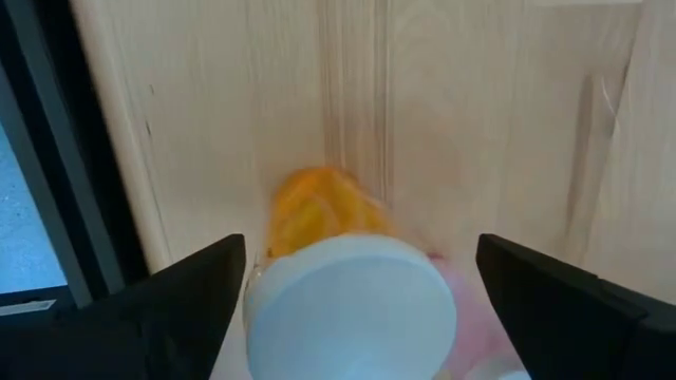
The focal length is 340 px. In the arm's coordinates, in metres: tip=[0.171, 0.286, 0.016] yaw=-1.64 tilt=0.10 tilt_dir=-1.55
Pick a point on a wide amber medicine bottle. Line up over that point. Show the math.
Wide amber medicine bottle: pixel (343, 286)
Going straight down, the gripper lands at: (372, 245)
Error right in the image ≈ -0.013 m
Error up in the image ≈ 0.015 m (measured in the arm's xy plane; from this camera angle, the point appears below the landing spot)
Image right, in the arm's axes = (cos(yaw), sin(yaw)) = (cos(-1.64), sin(-1.64)) = (-0.069, -0.998)
Image up, in the arm's axes = (-sin(yaw), cos(yaw)) = (0.998, -0.069)
Move = error right · image right + error up · image up = -0.013 · (-0.069, -0.998) + 0.015 · (0.998, -0.069) = (0.016, 0.012) m
New position = tip + move = (0.171, 0.286) + (0.016, 0.012) = (0.187, 0.298) m
Distance to move = √(0.016² + 0.012²) = 0.02000 m
Lined up before the move (within 0.02 m)? 0.02000 ≥ 0.02, so no
